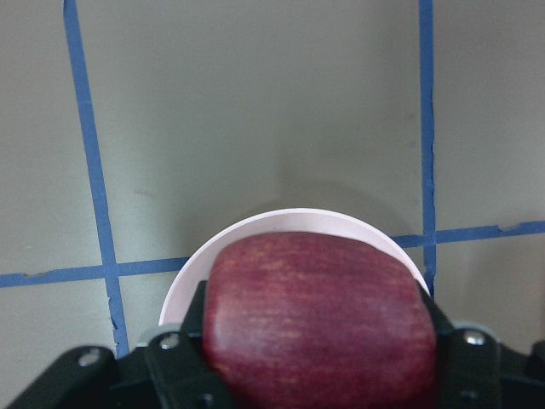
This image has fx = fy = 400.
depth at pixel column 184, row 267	27.0cm
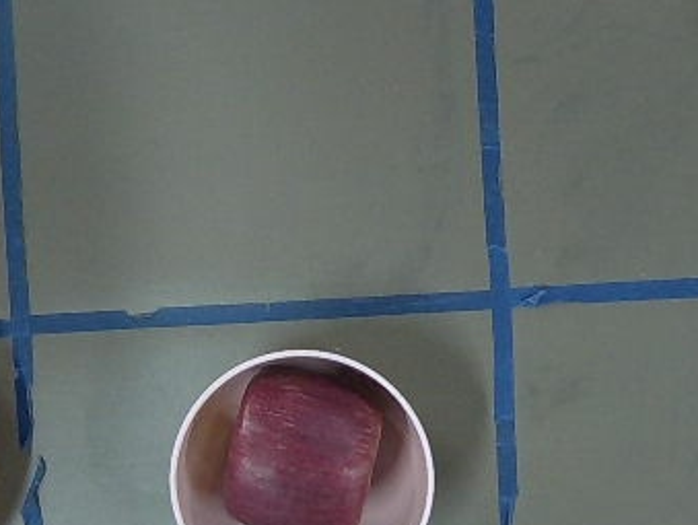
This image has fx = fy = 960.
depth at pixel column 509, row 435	48.4cm
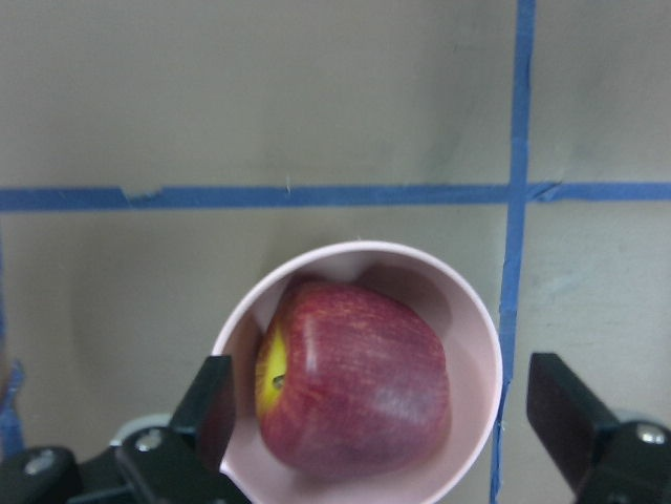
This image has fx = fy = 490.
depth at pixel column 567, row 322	26.7cm
